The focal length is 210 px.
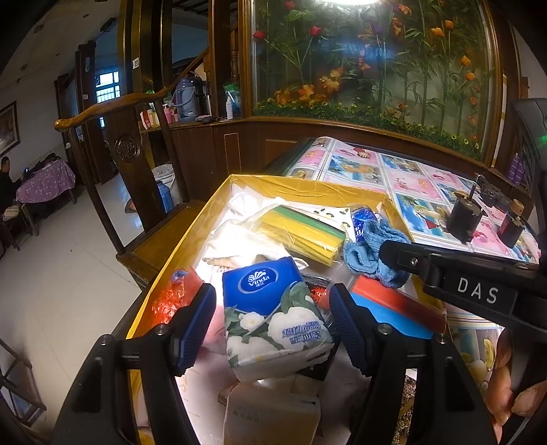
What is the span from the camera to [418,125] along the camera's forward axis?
100.8 centimetres

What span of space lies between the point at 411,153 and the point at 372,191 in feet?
3.815

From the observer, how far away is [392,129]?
1.082 metres

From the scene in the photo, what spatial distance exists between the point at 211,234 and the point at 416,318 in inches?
8.79

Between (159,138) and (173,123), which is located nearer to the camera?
(173,123)

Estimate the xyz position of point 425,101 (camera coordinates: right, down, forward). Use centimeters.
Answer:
(99.3, -84.2, 90.7)

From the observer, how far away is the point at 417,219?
0.296 m

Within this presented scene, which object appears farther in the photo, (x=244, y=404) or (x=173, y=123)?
(x=173, y=123)

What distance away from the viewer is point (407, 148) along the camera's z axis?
3.449 feet

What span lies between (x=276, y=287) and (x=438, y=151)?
1.458m

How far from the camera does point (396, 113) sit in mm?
1034

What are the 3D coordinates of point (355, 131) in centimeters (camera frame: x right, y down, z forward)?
(51.0, -61.1, 112.8)

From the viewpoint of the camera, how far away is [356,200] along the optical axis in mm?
282

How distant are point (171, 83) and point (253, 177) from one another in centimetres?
210.6

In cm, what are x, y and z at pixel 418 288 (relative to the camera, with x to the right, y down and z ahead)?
(14.3, 5.7, 16.5)

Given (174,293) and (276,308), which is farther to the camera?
(174,293)

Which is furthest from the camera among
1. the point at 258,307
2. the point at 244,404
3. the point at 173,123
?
the point at 173,123

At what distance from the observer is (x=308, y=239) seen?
0.170m

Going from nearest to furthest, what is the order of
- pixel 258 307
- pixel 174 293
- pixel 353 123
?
pixel 258 307, pixel 174 293, pixel 353 123

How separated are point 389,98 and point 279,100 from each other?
0.743 m

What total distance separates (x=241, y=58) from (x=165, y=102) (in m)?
0.862

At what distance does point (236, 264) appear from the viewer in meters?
0.168

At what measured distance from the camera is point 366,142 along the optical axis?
1.144m
